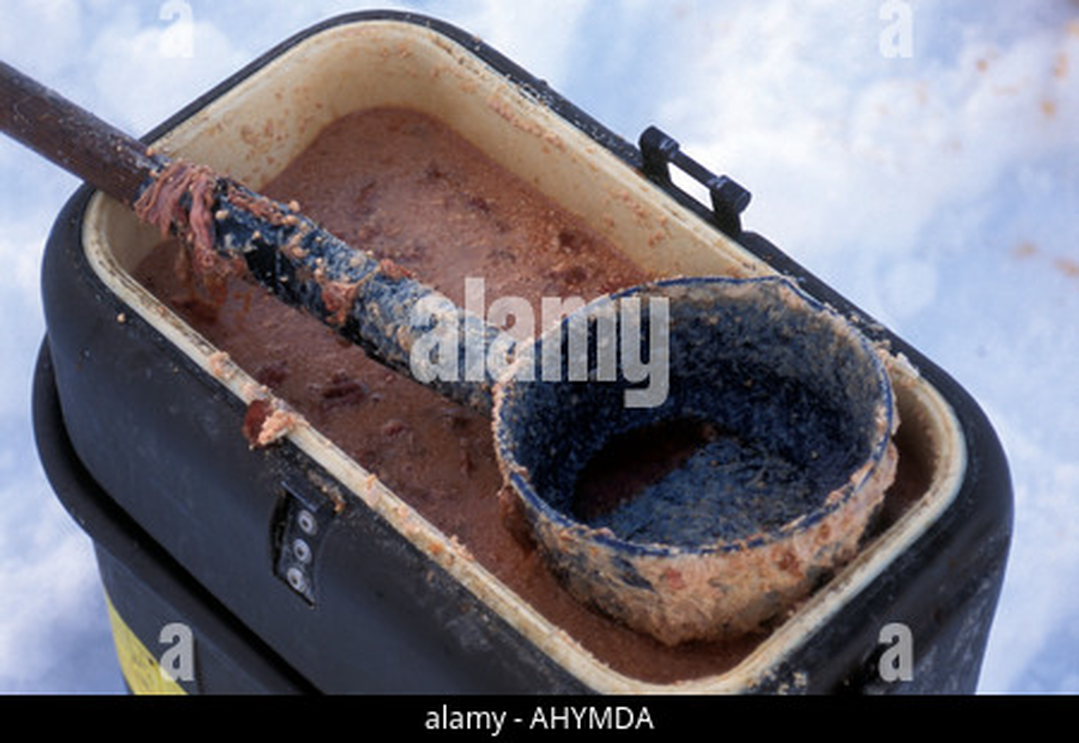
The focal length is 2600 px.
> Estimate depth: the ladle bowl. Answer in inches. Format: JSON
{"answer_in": 38.9}
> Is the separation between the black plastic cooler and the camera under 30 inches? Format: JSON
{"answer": false}
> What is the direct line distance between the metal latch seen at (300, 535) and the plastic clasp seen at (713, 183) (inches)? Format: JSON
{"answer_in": 8.4}
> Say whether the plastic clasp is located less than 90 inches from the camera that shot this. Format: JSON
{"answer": true}
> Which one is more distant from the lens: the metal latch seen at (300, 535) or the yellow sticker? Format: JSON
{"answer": "yellow sticker"}
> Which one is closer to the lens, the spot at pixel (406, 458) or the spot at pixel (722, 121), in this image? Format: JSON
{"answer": "spot at pixel (406, 458)"}
